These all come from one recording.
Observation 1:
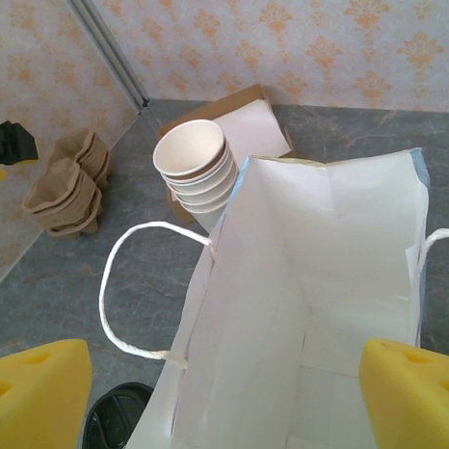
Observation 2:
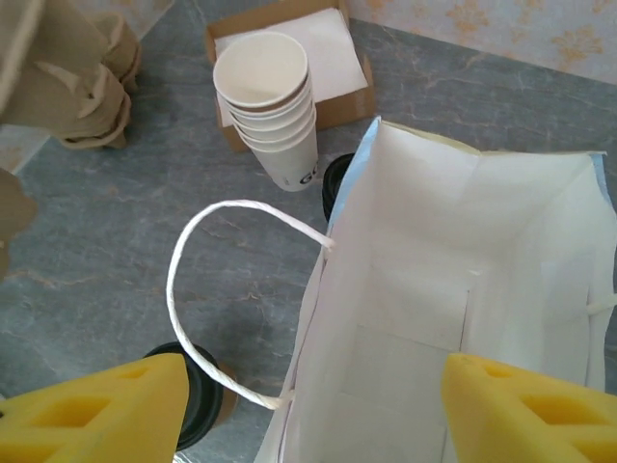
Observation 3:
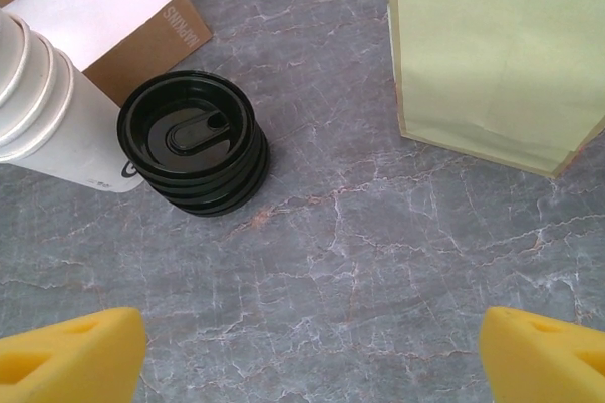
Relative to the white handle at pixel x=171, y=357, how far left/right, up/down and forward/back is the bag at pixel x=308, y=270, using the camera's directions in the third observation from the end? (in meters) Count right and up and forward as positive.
(+0.107, +0.017, +0.177)
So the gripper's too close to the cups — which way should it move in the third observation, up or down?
down
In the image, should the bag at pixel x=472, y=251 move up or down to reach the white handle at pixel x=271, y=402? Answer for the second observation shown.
down
